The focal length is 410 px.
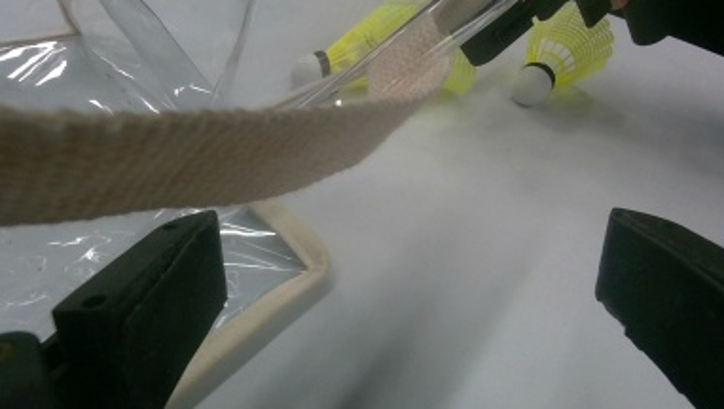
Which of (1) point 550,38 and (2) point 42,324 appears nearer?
(2) point 42,324

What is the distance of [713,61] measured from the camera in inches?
17.16

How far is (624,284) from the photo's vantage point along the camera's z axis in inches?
3.29

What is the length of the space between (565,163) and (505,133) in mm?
42

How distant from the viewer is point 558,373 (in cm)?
15.5

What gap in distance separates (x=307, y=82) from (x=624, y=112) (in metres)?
0.246

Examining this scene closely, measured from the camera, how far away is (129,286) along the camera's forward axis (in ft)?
0.204

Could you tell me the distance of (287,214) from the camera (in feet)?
0.574

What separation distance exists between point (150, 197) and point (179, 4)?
0.337 m

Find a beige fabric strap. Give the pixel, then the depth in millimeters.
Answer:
[186,152], 45 millimeters

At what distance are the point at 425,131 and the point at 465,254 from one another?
0.094 meters

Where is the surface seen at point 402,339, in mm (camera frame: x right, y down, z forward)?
(15, 51, 154)

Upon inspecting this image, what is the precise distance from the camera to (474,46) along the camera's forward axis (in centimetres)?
25.1

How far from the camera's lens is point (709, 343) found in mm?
66

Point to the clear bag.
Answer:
(110, 31)

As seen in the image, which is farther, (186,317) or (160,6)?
(160,6)

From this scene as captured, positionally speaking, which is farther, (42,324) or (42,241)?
(42,241)

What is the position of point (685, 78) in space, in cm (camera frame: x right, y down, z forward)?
(31.2, -12.2, 38.7)

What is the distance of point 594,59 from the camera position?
11.70 inches
